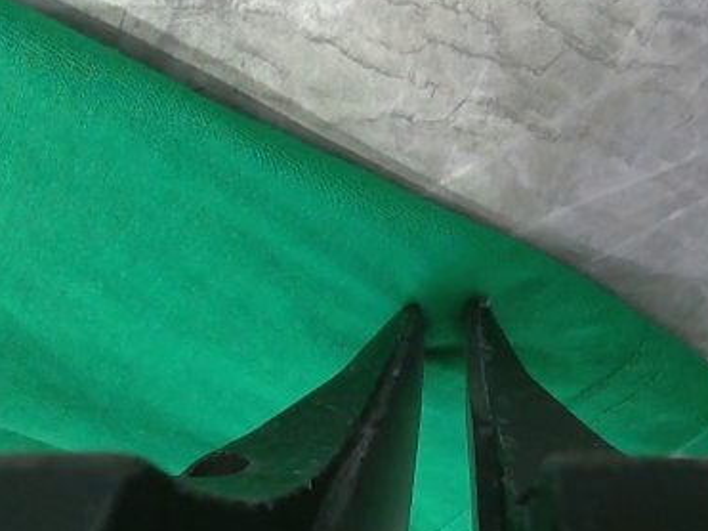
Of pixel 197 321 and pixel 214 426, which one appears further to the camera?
pixel 214 426

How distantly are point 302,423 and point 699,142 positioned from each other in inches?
2.92

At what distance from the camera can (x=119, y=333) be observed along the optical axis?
168 mm

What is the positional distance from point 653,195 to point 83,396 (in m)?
0.137

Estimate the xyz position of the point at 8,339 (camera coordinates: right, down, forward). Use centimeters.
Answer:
(-7.4, 1.6, 17.5)

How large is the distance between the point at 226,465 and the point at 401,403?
44 millimetres

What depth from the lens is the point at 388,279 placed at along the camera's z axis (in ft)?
0.464

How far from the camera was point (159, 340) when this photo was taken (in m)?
0.168

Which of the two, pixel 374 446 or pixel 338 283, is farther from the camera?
pixel 338 283

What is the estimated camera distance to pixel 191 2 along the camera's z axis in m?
0.111

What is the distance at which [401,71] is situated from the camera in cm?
11.3

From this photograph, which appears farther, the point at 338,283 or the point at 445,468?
the point at 445,468

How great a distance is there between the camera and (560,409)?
91 millimetres

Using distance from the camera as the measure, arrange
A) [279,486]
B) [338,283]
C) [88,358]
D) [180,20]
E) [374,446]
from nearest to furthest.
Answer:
[279,486]
[374,446]
[180,20]
[338,283]
[88,358]

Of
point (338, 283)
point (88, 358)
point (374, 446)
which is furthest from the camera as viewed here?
point (88, 358)

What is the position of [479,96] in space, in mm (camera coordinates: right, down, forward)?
(19, -26, 113)

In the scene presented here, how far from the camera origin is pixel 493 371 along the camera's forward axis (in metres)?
0.106

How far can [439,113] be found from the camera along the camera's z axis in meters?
0.117

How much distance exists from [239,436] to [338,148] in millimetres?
92

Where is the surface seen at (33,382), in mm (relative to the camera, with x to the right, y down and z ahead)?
(-72, 27, 185)

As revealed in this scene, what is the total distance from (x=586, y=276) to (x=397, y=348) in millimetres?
41

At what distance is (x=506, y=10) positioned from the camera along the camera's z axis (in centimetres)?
10.3

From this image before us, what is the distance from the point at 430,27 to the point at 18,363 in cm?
12.6
